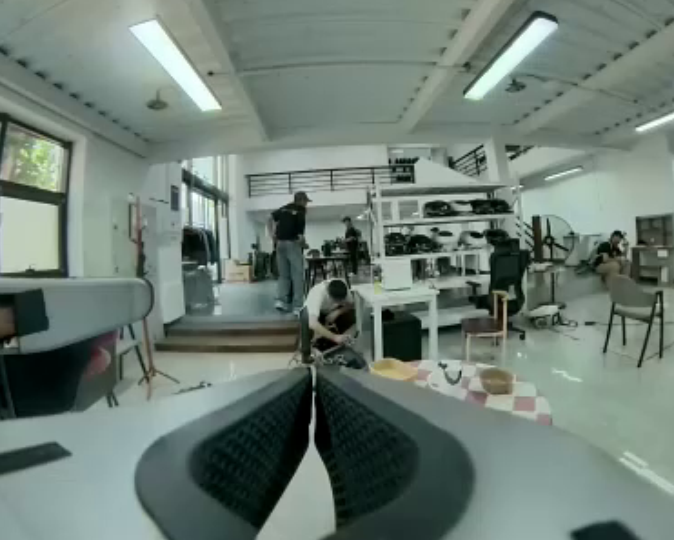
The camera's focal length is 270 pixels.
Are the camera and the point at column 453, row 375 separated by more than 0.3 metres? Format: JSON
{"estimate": true}

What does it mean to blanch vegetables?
Boil them briefly, then cool them quickly in ice water.

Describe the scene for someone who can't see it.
This is a large, white-walled indoor space that looks like a workshop, with shelves of dark items, chairs, tables and a checkered cloth on the floor. Several people are spread around the room, including one bent over something near the middle and one standing on a raised area behind. Two dark gripper fingers fill the lower part of the view.

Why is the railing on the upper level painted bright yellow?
It isn't yellow; it's dark.

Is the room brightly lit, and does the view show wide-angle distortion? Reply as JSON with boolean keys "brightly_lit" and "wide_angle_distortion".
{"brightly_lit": true, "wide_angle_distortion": true}

